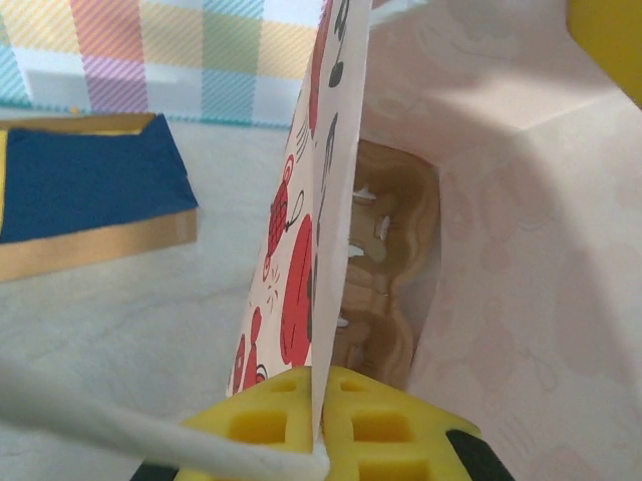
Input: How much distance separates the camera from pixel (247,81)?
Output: 26.2 inches.
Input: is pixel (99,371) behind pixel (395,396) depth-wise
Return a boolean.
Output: True
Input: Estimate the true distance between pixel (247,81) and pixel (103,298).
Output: 16.9 inches.
